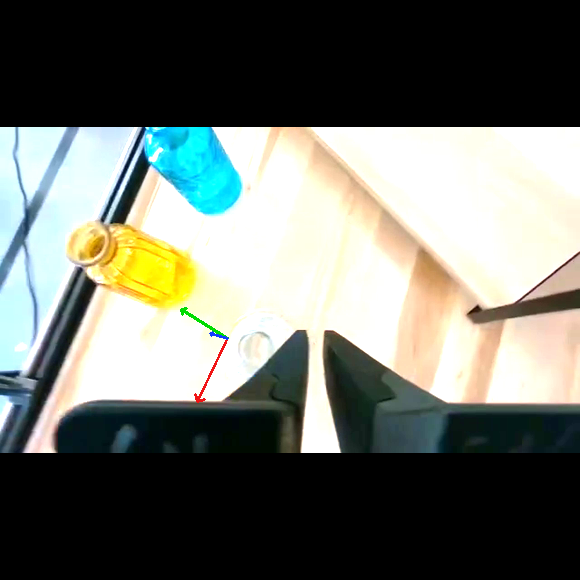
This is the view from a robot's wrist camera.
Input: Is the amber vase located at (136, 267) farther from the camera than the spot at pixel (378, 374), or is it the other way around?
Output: The amber vase located at (136, 267)
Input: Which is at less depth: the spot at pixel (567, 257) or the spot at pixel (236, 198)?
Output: The spot at pixel (567, 257)
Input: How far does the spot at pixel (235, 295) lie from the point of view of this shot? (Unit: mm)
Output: 304 millimeters
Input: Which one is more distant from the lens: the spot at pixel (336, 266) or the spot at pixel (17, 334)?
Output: The spot at pixel (17, 334)
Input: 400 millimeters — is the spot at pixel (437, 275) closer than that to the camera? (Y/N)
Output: Y
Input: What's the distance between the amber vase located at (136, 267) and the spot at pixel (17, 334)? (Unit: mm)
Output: 1572 millimeters
